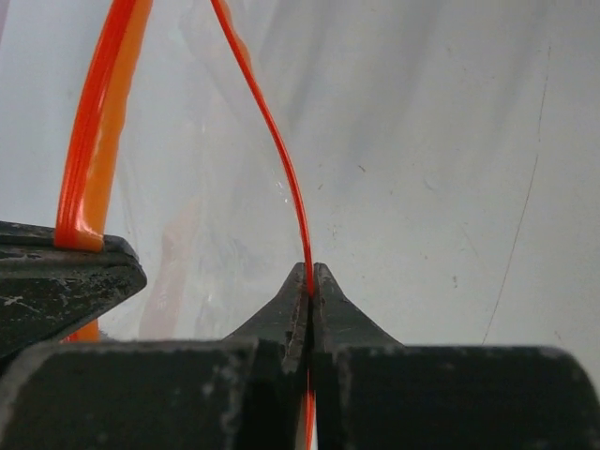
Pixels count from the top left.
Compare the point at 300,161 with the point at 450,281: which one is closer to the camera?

When the point at 300,161 and the point at 450,281 are compared by distance to the camera, the closer is the point at 450,281.

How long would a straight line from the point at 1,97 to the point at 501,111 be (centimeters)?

A string stretched from the point at 1,97 to the point at 501,111 would measure 60.9 cm.

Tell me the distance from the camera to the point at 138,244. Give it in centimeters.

The camera is separated from the point at 138,244 by 42.1 cm.

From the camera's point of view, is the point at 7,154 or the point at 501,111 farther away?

Between the point at 501,111 and the point at 7,154, the more distant from the lens is the point at 7,154.

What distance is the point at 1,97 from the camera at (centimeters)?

The depth of the point at 1,97 is 54.6 cm.

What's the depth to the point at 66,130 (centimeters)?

The z-distance from the camera to the point at 66,130 is 48.1 cm.

